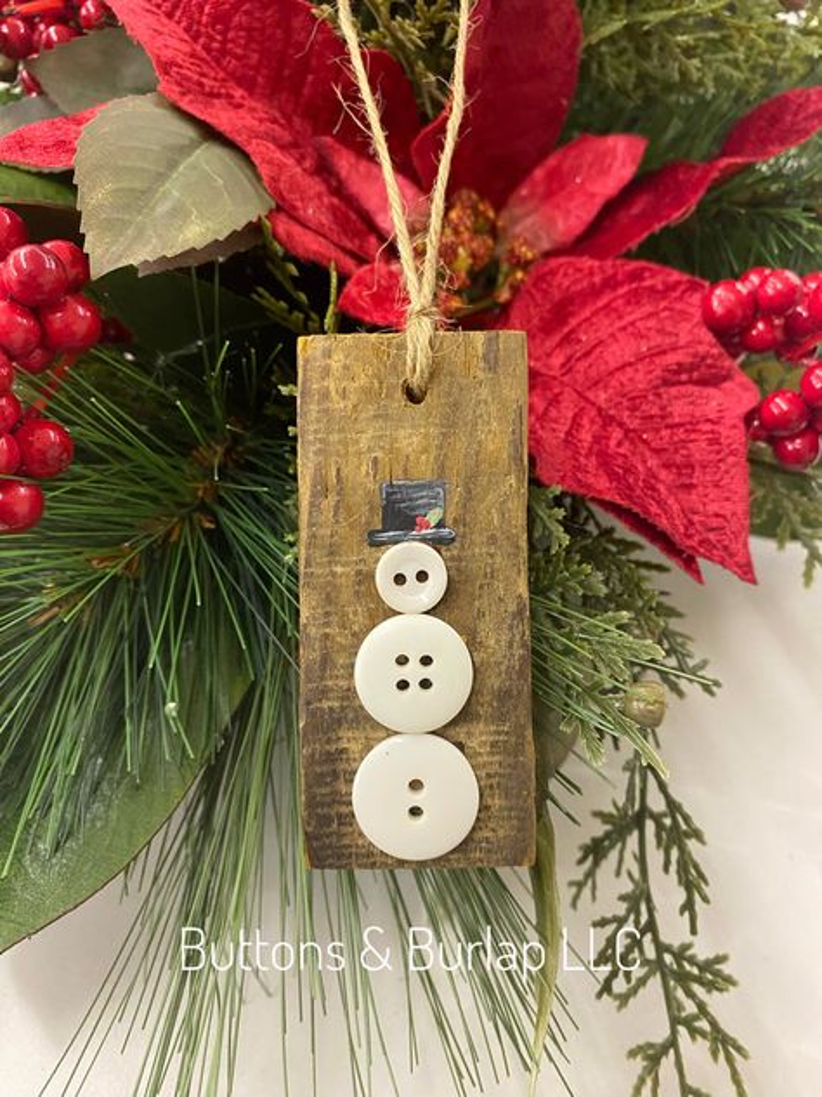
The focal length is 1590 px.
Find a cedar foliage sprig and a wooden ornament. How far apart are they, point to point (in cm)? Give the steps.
Cedar foliage sprig: pixel (645, 934), depth ≈ 32.1 cm
Wooden ornament: pixel (476, 561), depth ≈ 26.3 cm
Offset across the image ≈ 8.4 cm
Depth offset = 32.1 - 26.3 = 5.8 cm
Straight-line distance = √(offset across the image² + depth offset²) = √(8.4² + 5.8²) = 10.2 cm
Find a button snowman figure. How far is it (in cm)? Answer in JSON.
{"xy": [415, 689], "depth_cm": 25.9}
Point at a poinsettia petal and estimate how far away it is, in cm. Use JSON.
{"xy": [639, 401], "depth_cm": 27.9}
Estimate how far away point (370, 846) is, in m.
0.264
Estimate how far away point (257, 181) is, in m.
0.284
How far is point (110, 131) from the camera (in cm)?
27.4
